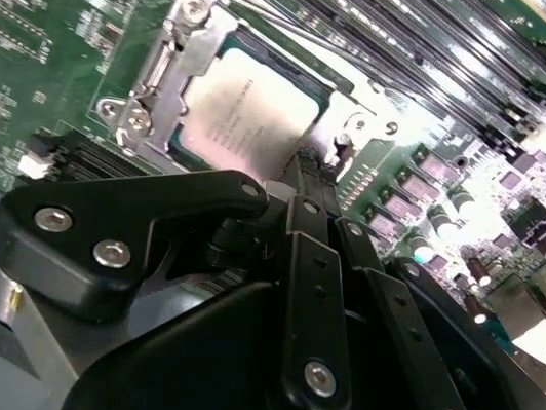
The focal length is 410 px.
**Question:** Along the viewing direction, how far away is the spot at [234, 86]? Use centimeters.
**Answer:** 14.4 centimeters

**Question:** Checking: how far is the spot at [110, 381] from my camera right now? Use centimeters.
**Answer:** 5.5 centimeters

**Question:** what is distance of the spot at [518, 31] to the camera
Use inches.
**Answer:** 5.2 inches

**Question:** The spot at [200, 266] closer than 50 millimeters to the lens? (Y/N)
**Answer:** N

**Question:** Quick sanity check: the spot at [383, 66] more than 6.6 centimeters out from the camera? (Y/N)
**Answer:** Y

